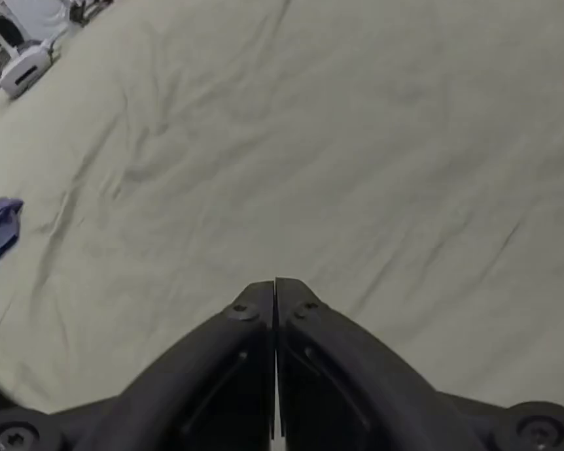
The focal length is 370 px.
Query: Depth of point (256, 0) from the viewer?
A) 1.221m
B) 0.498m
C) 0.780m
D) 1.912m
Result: B
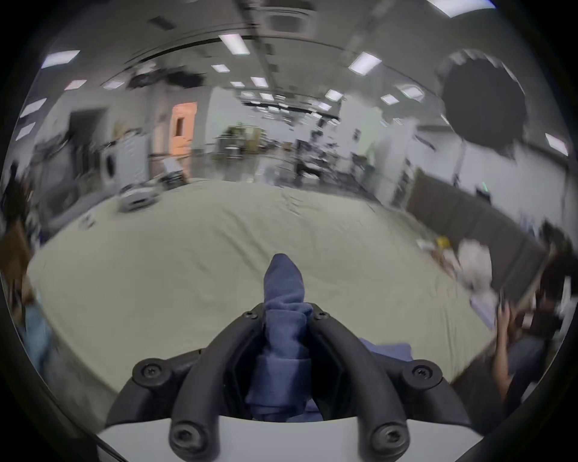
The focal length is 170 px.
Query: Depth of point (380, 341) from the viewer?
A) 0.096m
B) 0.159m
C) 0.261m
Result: C
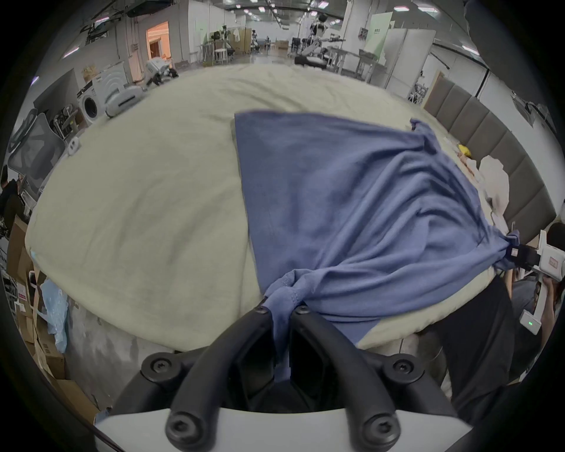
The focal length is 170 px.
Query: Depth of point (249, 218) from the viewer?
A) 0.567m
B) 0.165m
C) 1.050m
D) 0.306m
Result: B
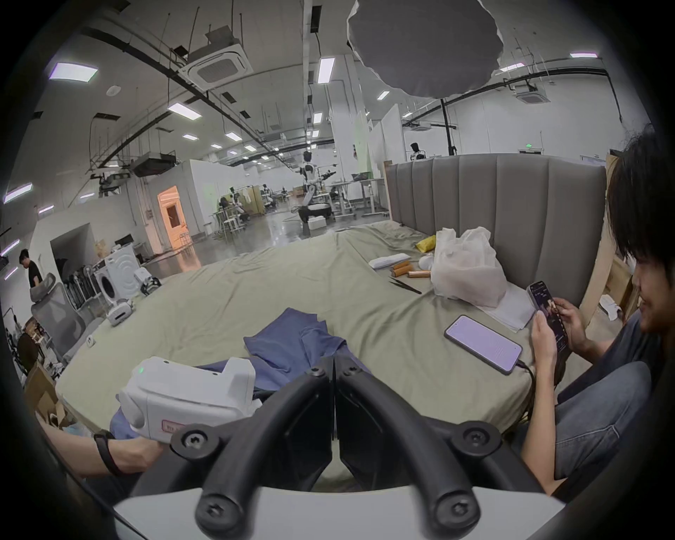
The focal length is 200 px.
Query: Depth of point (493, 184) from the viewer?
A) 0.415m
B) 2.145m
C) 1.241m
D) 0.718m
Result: A
